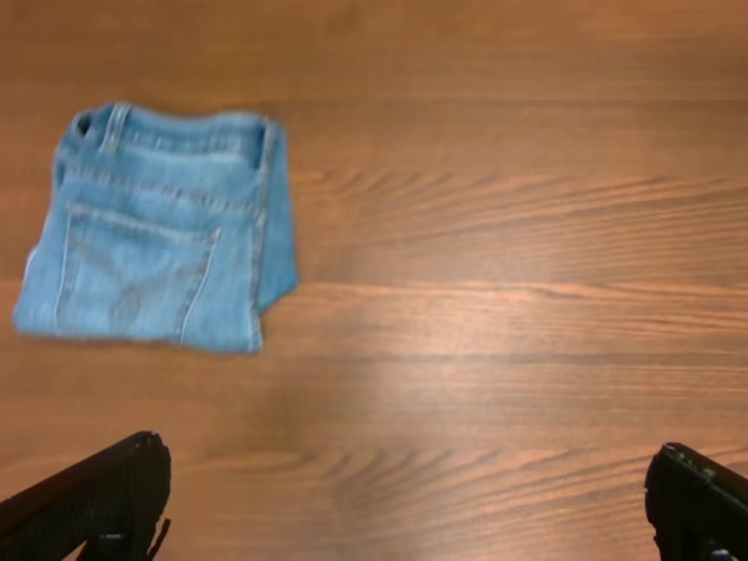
**Question:** For my lab report, what is the width of the back pocket near (134, 262)? Tell me briefly.
**Answer:** Best guess: 11.8 centimeters.

**Question:** Give the depth of the back pocket near (134, 262) relative to the camera. Tell me briefly.
**Answer:** It's 46.4 centimeters away.

